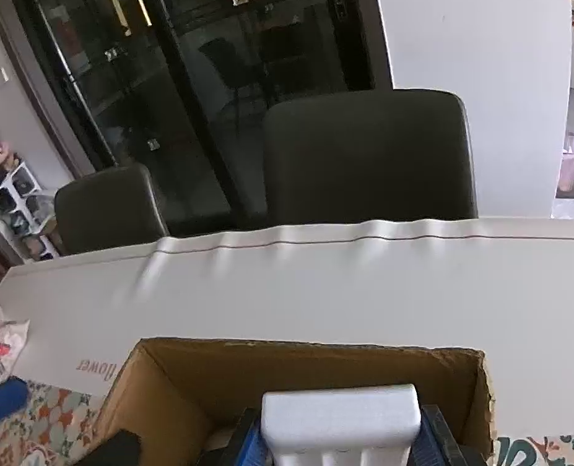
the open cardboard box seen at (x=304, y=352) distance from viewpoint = 20.8 cm
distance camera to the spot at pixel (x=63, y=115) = 164.3 cm
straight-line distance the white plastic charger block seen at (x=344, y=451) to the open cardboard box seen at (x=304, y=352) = 11.0 cm
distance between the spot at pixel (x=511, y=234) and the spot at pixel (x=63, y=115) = 197.3 cm
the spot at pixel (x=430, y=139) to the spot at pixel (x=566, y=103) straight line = 85.8 cm
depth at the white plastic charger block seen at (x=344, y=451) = 9.8 cm
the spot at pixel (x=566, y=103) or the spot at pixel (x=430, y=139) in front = the spot at pixel (x=430, y=139)
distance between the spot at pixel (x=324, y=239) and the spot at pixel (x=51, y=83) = 178.9 cm
